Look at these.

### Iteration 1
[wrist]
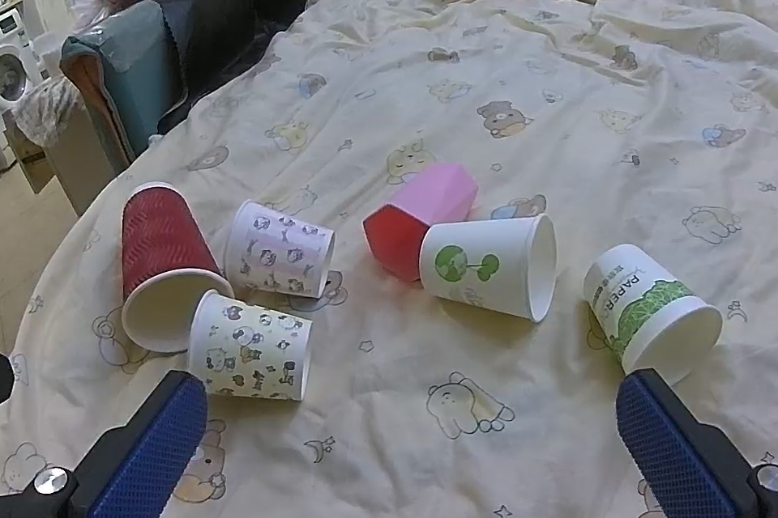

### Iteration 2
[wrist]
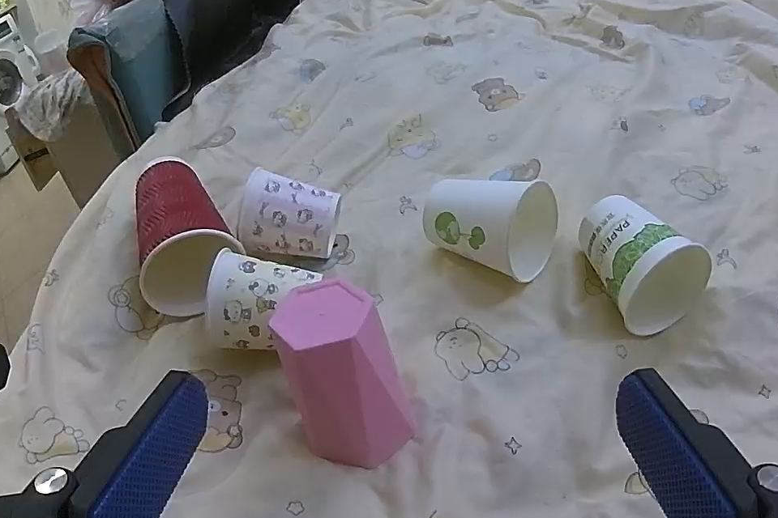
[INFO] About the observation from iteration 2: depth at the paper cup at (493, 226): 12.8 inches
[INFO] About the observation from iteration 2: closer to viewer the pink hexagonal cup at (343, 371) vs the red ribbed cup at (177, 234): the pink hexagonal cup
